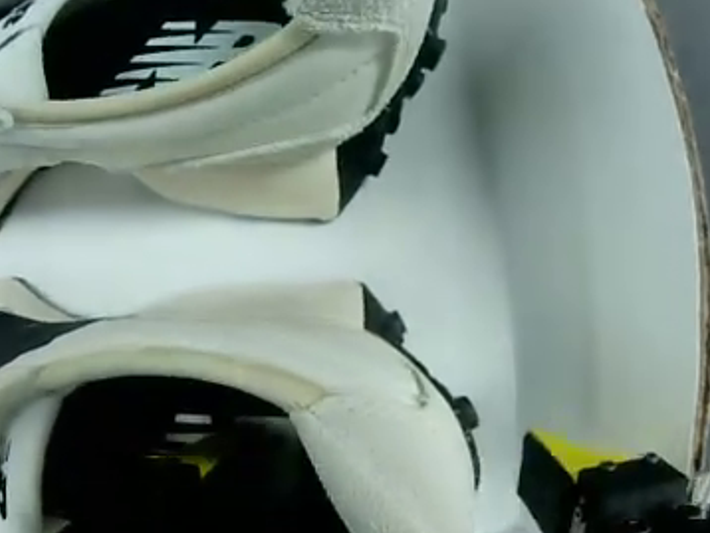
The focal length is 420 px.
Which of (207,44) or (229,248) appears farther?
(229,248)

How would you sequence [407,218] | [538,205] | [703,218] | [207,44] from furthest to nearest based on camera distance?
[407,218], [538,205], [207,44], [703,218]

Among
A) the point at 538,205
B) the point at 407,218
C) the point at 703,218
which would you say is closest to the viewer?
the point at 703,218

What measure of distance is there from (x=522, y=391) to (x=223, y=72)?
0.158 meters

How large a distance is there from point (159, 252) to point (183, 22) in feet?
0.281

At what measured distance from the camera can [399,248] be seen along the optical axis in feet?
0.522

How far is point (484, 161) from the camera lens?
6.41 inches

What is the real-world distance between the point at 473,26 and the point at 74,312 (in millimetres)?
211

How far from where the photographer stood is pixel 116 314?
0.487 ft

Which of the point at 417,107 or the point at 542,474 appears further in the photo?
the point at 417,107

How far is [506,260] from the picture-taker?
16.2cm

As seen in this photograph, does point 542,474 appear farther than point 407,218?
No

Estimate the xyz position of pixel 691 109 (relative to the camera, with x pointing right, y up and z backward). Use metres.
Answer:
(0.207, 0.102, -0.186)

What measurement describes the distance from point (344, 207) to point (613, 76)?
0.338 ft

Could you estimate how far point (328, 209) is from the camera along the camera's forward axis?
0.489 ft

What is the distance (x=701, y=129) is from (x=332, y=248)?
0.241 m

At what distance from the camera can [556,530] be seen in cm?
6.7

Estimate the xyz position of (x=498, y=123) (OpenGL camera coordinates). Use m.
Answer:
(0.057, 0.058, -0.156)

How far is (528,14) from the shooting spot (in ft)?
0.390

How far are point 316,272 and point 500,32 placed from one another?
0.120 m

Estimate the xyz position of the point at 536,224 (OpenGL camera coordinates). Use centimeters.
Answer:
(6.6, 1.6, -14.2)

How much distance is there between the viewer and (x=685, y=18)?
0.192 meters

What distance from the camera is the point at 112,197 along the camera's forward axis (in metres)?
0.149
